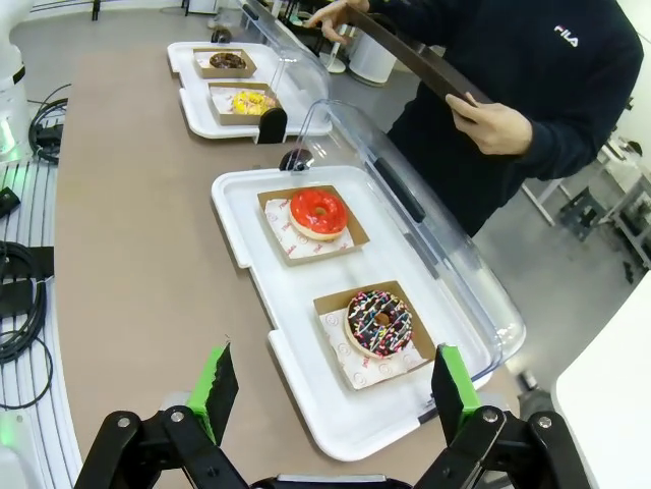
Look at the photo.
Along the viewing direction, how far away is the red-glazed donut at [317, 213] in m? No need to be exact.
About 0.58 m.
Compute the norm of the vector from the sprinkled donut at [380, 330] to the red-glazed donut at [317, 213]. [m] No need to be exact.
Somewhere around 0.21 m.
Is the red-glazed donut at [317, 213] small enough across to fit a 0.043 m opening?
No.
